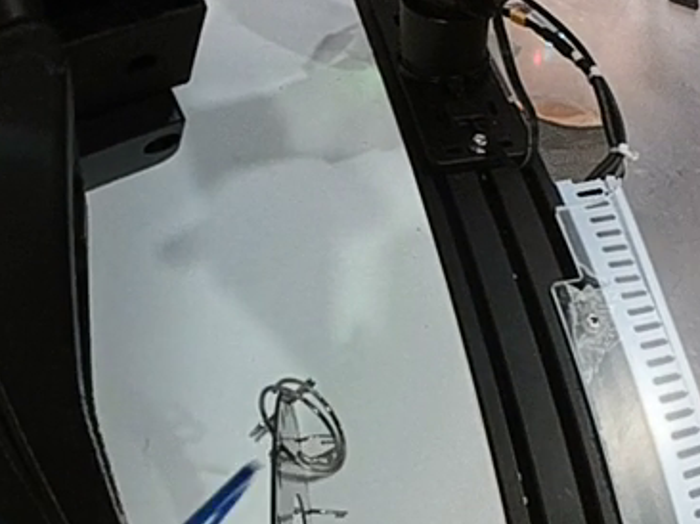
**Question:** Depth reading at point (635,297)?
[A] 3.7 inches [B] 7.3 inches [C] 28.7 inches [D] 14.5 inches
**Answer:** D

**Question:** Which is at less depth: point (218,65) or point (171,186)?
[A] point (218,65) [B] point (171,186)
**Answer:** B

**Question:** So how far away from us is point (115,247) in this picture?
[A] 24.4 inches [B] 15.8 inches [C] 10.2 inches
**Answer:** B

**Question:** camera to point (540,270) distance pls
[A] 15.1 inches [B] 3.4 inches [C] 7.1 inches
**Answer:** A

